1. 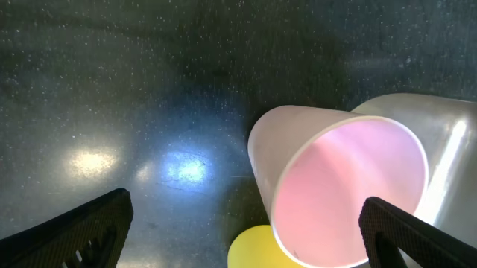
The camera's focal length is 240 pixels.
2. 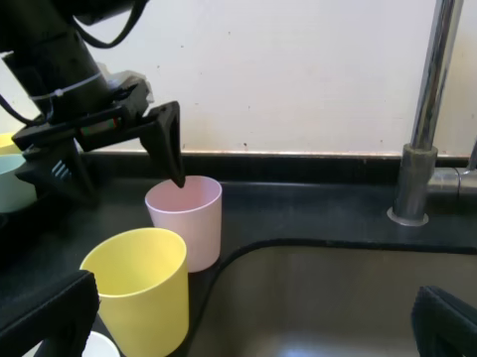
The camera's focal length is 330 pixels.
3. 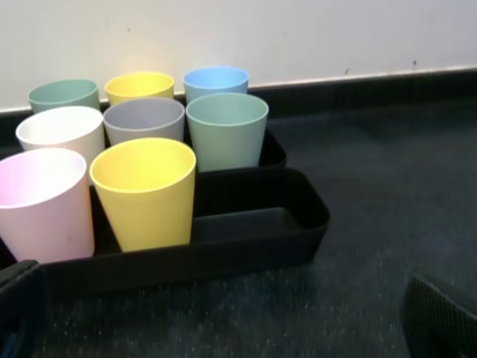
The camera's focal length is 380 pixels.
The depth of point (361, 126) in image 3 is 504 mm.
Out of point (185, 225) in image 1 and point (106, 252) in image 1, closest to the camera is point (106, 252) in image 1.
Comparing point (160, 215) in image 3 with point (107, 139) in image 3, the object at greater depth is point (107, 139) in image 3.
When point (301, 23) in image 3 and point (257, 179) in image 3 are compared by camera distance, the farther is point (301, 23) in image 3.
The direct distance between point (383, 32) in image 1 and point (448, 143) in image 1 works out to 138 mm.
